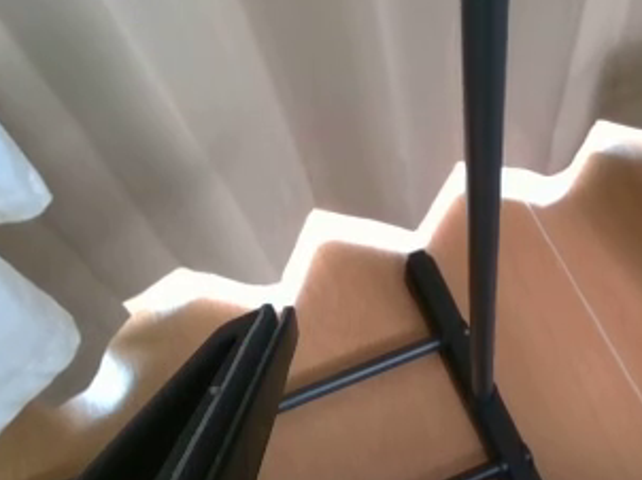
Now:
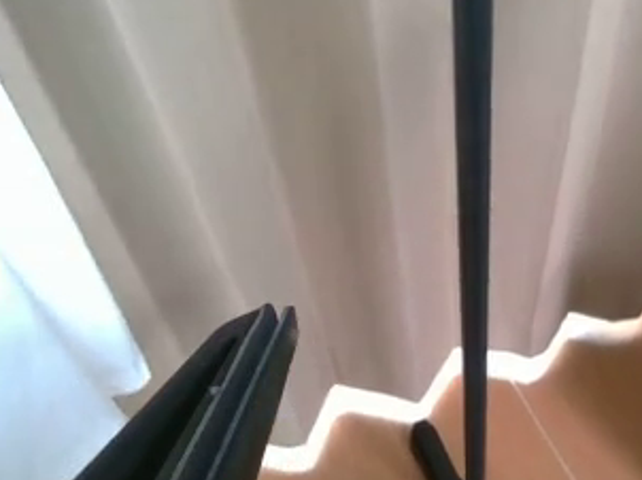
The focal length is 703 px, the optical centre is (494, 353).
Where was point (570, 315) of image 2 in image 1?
[599, 124]
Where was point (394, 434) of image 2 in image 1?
[385, 266]
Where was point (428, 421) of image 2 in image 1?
[426, 252]
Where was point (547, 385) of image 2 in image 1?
[568, 208]
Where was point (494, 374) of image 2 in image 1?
[505, 198]
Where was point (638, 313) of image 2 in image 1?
out of view
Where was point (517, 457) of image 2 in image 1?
[532, 295]
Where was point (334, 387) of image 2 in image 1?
[313, 212]
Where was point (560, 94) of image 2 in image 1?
out of view
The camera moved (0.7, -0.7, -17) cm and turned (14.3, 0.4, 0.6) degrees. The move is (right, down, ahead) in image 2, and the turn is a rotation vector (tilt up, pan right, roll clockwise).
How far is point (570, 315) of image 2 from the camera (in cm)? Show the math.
Match in image 1: (599, 124)
Lens distortion: small
Corrected for the turn = (599, 124) rotated by (-14.3, -0.4, -0.6) degrees = (588, 306)
Parallax in x = 588 - 570 = 18 px
Pixels from centre = 588 - 494 = 94 px
Depth = (focal length × move right - pixels from centre × move ahead) / parallax = (703 × 0.7 - 94 × (-17)) / 18 = (492.1 - (-1598)) / 18 = 2090.1 / 18 = 116.1 cm
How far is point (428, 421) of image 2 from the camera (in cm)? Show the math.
Match in image 1: (426, 252)
Lens distortion: small
Corrected for the turn = (426, 252) rotated by (-14.3, -0.4, -0.6) degrees = (421, 429)
Parallax in y = 429 - 421 = 8 px, too small to triangulate
Depth by eye ≈ 104.6 cm
